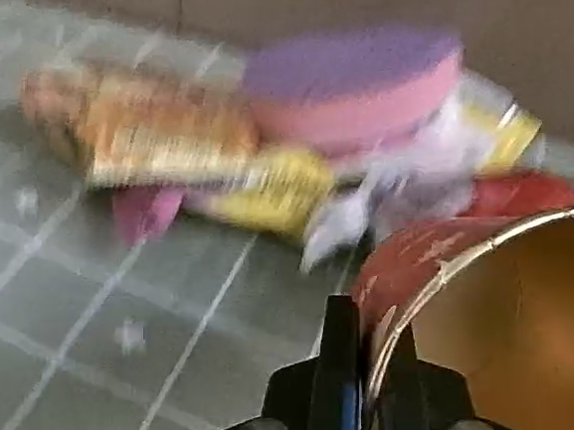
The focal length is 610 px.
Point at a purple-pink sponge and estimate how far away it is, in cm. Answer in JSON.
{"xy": [351, 88], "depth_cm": 28.1}
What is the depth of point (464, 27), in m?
0.392
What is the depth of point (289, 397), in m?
0.093
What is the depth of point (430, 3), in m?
0.390
